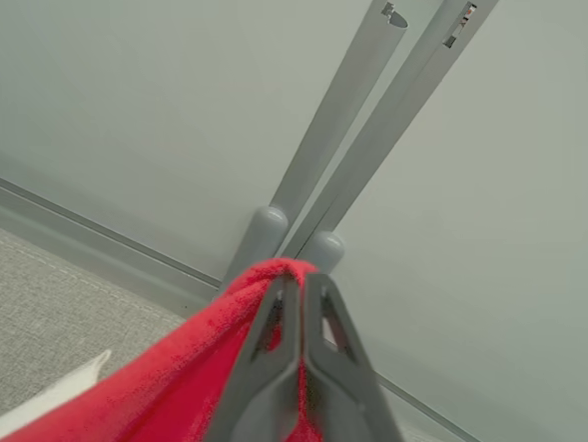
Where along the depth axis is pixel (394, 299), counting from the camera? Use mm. It's 587 millimetres away.
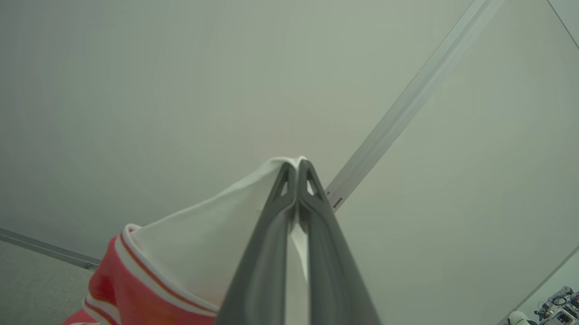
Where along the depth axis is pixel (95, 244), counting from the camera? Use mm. It's 480 millimetres away.
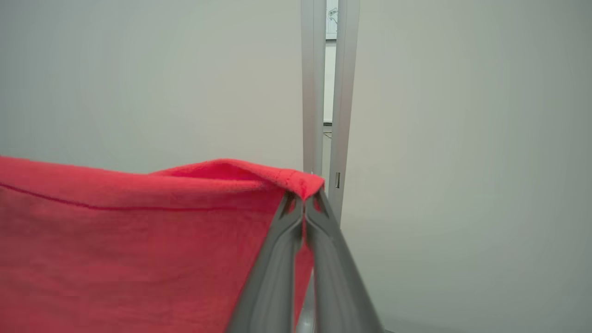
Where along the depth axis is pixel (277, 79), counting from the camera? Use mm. It's 401 millimetres away.
